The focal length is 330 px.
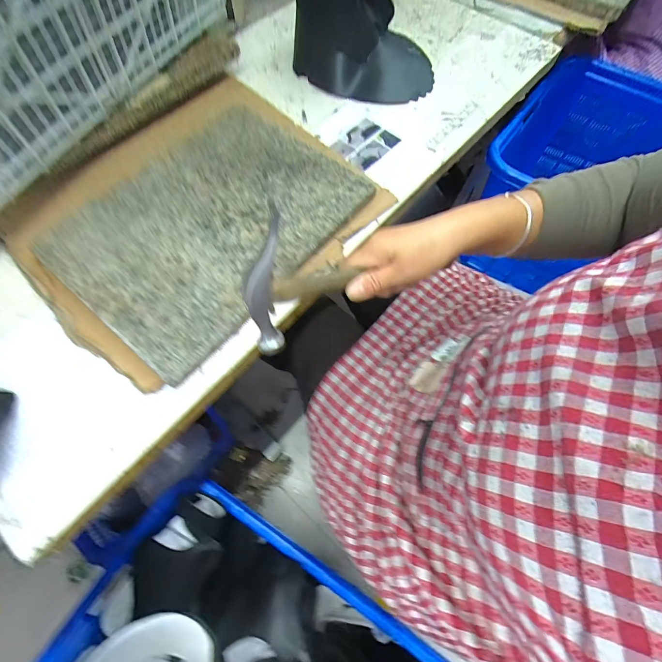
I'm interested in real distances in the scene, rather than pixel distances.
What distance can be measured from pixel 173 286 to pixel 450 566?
1.410 ft

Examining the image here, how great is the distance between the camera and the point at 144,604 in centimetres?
59.8

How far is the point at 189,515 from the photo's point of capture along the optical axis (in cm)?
65.9

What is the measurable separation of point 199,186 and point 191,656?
2.398ft

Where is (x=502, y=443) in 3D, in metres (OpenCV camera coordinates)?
(0.109, 0.071, 0.212)

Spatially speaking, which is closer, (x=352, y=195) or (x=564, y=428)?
(x=564, y=428)

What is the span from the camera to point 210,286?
433 millimetres

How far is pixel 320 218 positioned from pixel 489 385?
0.333m

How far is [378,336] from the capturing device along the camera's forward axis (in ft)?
1.716

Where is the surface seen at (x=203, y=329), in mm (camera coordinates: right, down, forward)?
(-157, -1, 410)

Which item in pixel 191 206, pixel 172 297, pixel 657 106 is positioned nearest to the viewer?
pixel 172 297

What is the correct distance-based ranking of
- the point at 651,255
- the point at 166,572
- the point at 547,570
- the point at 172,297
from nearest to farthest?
the point at 547,570 → the point at 651,255 → the point at 172,297 → the point at 166,572

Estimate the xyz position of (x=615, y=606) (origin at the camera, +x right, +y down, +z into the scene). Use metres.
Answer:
(0.118, 0.114, 0.138)

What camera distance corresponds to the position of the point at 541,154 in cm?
100.9

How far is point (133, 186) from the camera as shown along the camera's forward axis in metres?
0.500

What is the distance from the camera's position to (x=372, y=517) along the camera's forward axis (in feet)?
1.292

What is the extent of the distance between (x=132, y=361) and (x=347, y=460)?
0.302 metres

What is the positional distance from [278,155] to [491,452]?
1.660 feet

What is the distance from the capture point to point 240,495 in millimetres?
1023

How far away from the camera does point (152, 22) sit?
1.689 feet

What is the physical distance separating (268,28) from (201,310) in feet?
2.227

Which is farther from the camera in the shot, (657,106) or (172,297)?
(657,106)

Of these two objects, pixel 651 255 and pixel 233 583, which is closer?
pixel 651 255
